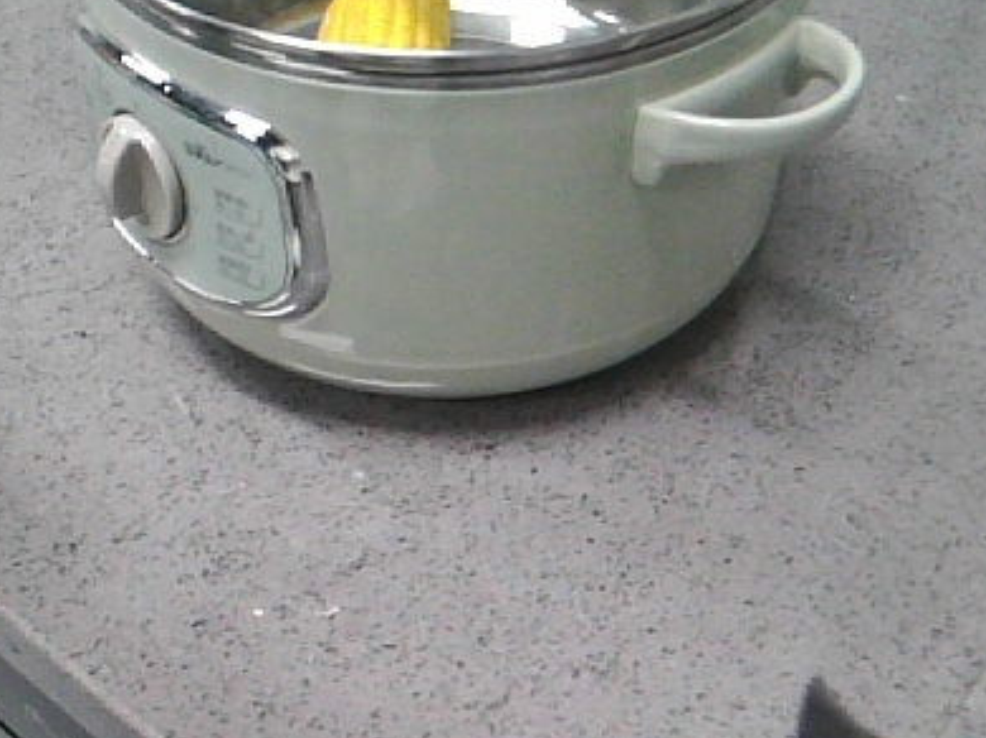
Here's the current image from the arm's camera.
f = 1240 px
Work out how far the round knob is from the camera's viewpoint.
=> Close to 38cm.
Can you estimate how long the round knob is?
=> I'd say 4cm.
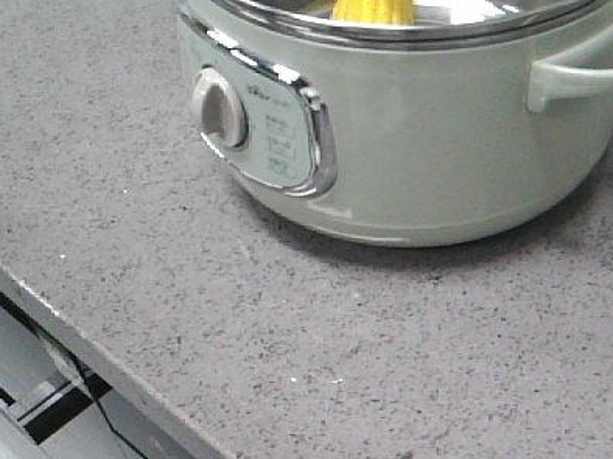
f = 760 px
Work out how far the pot is from the camera's viewpoint.
=> Close to 35cm.
